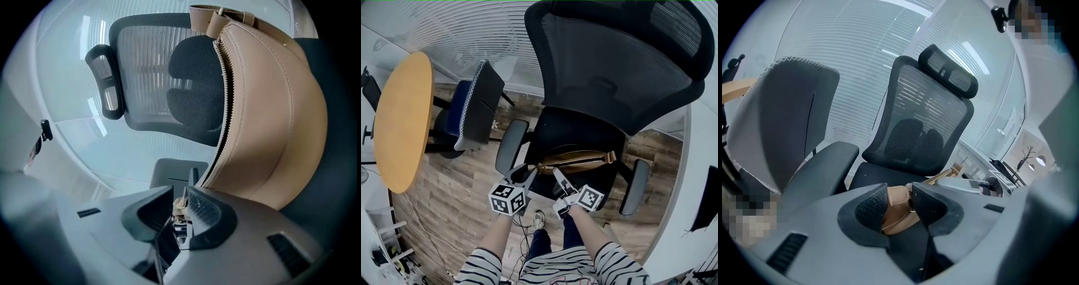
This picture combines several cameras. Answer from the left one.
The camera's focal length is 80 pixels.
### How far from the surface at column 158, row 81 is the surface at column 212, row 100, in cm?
Close to 19.4 cm.

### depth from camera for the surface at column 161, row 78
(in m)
Close to 0.235 m.

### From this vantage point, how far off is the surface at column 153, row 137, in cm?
The surface at column 153, row 137 sits about 63.8 cm away.

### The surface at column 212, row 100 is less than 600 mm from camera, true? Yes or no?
Yes

